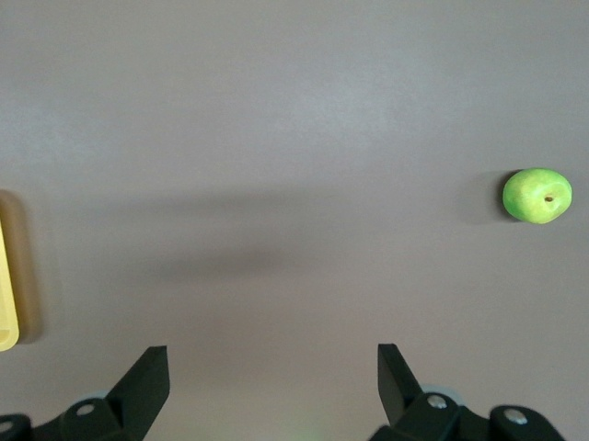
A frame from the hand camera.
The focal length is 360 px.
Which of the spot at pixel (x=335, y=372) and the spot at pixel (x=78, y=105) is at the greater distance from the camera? the spot at pixel (x=335, y=372)
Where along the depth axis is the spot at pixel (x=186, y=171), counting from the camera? 547 millimeters
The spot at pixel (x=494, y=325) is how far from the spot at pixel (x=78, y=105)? 753 millimeters
